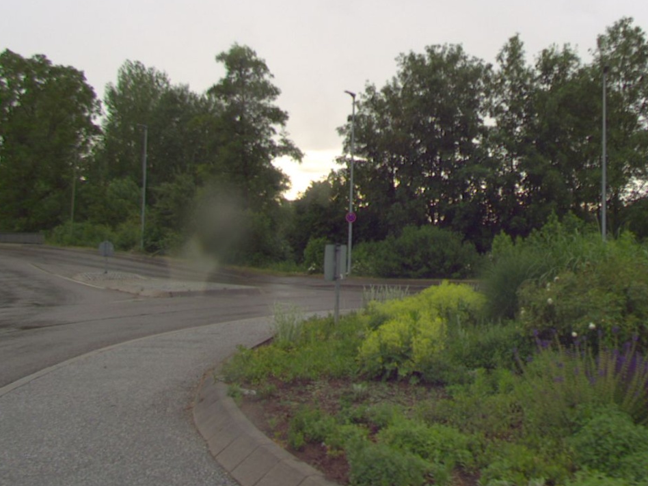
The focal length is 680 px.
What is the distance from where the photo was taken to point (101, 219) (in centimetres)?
5789

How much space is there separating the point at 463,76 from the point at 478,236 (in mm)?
7630

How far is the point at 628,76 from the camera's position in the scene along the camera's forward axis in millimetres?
29913

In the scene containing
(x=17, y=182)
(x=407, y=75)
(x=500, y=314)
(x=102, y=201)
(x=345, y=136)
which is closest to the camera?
(x=500, y=314)

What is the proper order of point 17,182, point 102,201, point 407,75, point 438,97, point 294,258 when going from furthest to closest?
point 17,182
point 102,201
point 294,258
point 407,75
point 438,97

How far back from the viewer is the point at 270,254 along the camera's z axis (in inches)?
1375

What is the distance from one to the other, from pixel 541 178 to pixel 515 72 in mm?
6783

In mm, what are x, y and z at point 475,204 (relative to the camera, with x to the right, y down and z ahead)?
(6824, -1698, 30025)

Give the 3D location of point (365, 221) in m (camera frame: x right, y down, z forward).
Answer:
(2.33, -1.12, 37.21)

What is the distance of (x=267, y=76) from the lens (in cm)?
3888

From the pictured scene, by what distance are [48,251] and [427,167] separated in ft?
135

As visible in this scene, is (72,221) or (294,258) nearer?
(294,258)

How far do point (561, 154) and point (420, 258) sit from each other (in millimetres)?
9221

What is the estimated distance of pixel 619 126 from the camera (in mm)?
30490

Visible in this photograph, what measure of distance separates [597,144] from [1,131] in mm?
61532

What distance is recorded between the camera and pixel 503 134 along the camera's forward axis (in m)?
32.4

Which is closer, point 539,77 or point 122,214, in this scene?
point 539,77

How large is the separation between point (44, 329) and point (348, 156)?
24.2 m

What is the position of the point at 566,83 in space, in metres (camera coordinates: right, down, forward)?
(11.92, -7.64, 32.04)

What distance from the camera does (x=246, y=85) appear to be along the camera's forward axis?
38407 mm

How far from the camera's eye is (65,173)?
7756 centimetres

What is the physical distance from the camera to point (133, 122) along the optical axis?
242 ft

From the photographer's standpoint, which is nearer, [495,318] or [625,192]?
[495,318]
